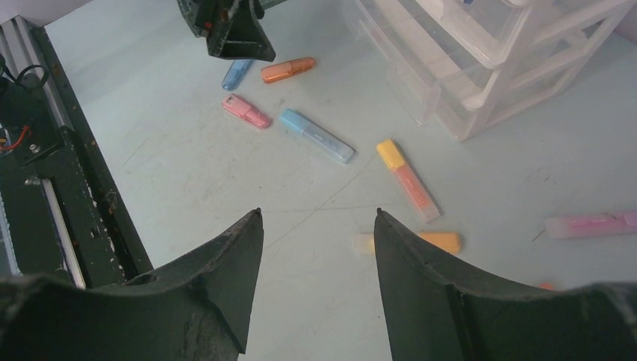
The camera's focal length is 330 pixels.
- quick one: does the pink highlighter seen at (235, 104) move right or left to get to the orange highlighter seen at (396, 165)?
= right
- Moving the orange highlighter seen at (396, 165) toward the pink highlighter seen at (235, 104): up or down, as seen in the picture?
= up
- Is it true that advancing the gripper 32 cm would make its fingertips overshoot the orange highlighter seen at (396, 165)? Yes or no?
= yes
